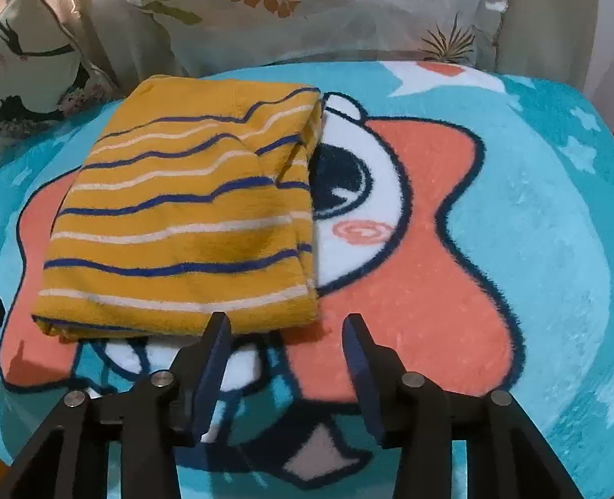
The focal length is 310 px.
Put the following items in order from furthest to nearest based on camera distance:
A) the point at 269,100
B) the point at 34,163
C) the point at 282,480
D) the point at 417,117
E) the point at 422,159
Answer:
1. the point at 34,163
2. the point at 417,117
3. the point at 422,159
4. the point at 269,100
5. the point at 282,480

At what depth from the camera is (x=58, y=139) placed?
0.346 meters

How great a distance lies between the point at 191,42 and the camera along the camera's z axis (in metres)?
0.312

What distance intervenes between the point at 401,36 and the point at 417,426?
15.17 inches

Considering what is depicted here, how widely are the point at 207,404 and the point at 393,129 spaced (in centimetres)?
25.7

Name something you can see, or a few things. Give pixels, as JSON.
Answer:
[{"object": "blanket", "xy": [565, 221]}]

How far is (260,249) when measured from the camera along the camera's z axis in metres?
0.151

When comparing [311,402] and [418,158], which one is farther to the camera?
[418,158]

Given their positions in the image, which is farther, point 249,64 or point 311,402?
point 249,64

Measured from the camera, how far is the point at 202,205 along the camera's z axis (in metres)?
0.153

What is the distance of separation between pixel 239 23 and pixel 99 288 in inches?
12.83

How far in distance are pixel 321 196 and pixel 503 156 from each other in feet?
0.555

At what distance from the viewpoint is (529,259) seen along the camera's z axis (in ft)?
0.575

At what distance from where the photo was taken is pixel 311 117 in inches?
8.95

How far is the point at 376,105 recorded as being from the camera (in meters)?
0.276

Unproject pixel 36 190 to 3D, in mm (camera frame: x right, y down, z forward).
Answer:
(-364, -77, 288)

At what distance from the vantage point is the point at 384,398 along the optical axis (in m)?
0.076

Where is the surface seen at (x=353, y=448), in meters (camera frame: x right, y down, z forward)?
(0.026, 0.105, 0.136)
